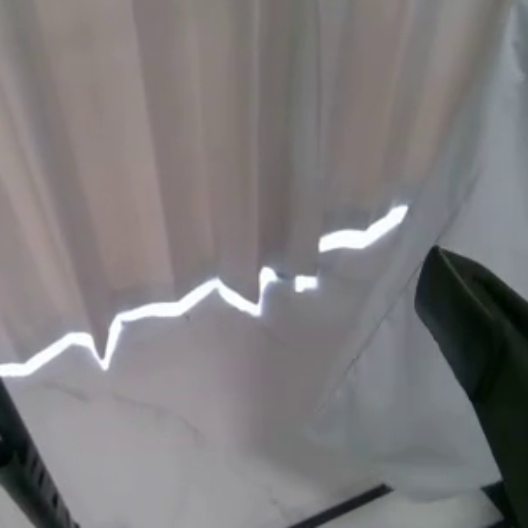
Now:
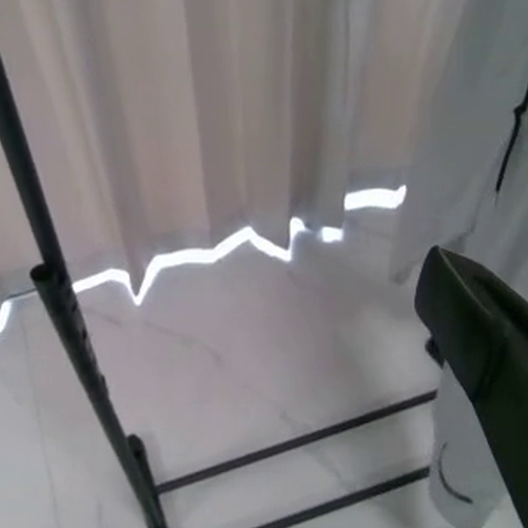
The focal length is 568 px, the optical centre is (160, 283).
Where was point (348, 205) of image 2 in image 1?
[322, 248]
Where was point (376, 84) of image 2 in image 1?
[346, 126]
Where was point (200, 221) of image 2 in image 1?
[163, 272]
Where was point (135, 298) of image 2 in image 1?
[101, 362]
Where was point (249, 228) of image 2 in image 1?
[216, 278]
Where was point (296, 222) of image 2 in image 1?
[267, 273]
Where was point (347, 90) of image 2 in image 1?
[318, 136]
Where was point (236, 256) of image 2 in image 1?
[204, 309]
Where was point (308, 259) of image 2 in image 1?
[282, 312]
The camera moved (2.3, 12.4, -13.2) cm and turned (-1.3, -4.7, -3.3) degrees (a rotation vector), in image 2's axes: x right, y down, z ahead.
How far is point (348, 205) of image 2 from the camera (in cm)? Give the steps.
In image 1: (322, 248)
Lens distortion: small
Corrected for the turn = (322, 248) rotated by (1.3, 4.7, 3.3) degrees = (376, 245)
Parallax in y = 245 - 205 = 40 px
Pixels from centre = 245 - 283 = -38 px
Depth = (focal length × move down - pixels from centre × move ahead) / parallax = (568 × 12.4 - (-38) × (-13.2)) / 40 = (7043.2 - 501.6) / 40 = 6541.6 / 40 = 163.5 cm
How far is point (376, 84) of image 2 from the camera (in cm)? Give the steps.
In image 1: (346, 126)
Lens distortion: small
Corrected for the turn = (346, 126) rotated by (1.3, 4.7, 3.3) degrees = (410, 120)
Parallax in y = 120 - 84 = 36 px
Pixels from centre = 120 - 283 = -163 px
Depth = (focal length × move down - pixels from centre × move ahead) / parallax = (568 × 12.4 - (-163) × (-13.2)) / 36 = (7043.2 - 2151.6) / 36 = 4891.6 / 36 = 135.9 cm
